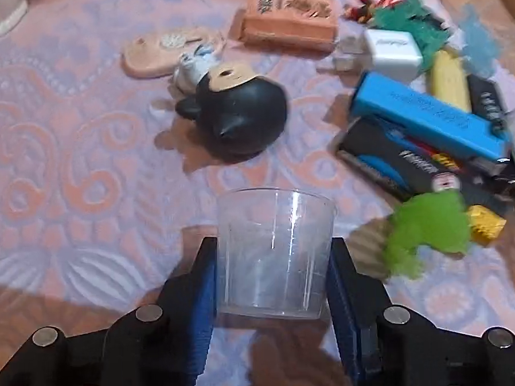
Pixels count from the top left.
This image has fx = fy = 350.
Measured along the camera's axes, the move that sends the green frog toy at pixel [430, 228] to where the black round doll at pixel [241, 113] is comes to 2.4 in left, 1.5 in up and 1.0 in forward.
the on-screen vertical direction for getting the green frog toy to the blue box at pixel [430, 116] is up
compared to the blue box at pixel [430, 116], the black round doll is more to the left in this shot.
